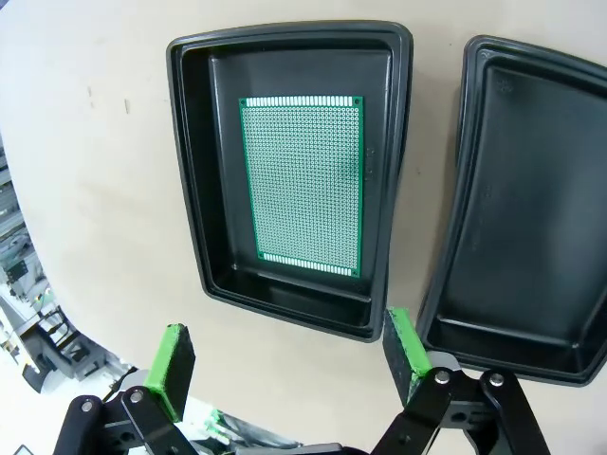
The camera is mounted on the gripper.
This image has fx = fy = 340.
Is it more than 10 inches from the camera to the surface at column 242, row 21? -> nope
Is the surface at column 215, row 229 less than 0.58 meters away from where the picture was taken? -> yep
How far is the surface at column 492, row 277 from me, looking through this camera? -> 188 millimeters
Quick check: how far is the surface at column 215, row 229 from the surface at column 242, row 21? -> 142 millimeters
